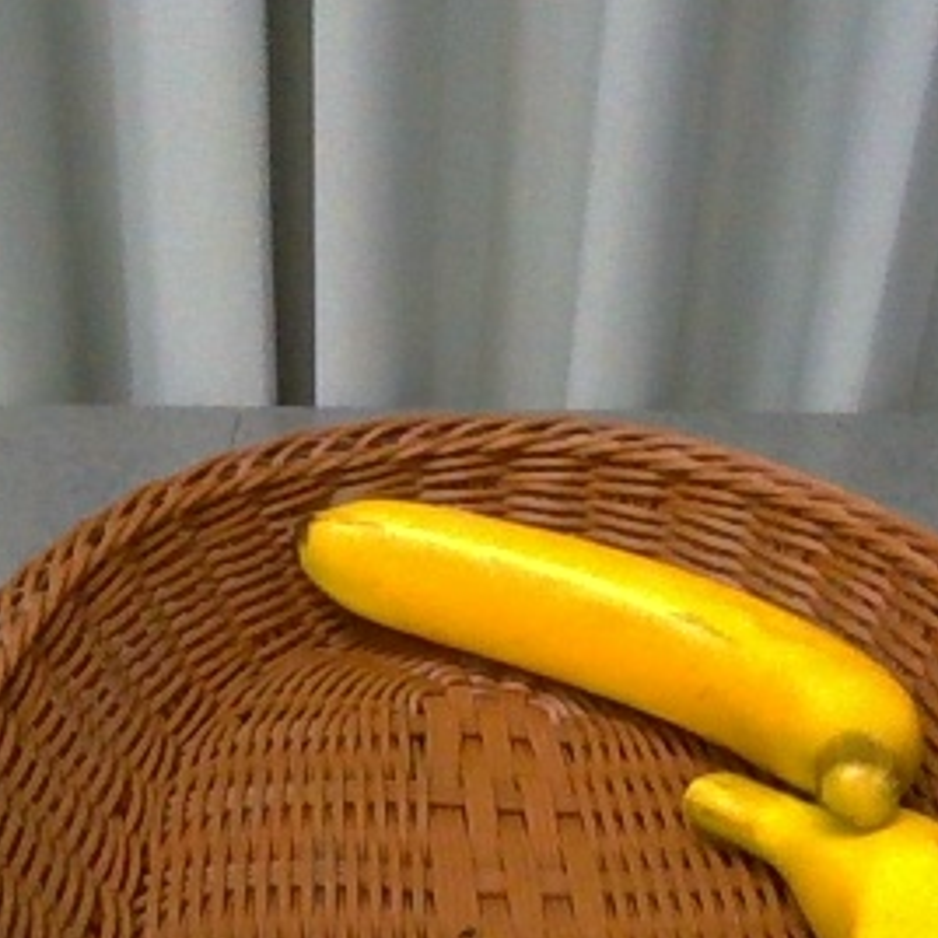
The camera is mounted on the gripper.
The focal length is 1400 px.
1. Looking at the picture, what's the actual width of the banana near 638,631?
3.9 centimetres
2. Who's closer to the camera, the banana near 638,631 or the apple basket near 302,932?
The apple basket
